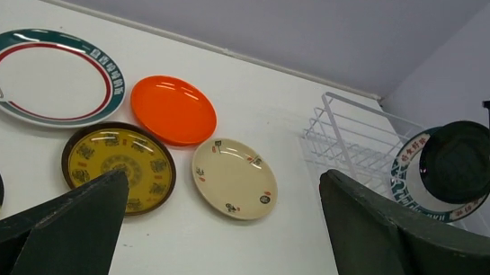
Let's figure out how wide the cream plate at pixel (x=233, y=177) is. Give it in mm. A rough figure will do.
152 mm
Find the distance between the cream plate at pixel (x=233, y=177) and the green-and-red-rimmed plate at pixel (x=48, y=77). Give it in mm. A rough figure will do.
317 mm
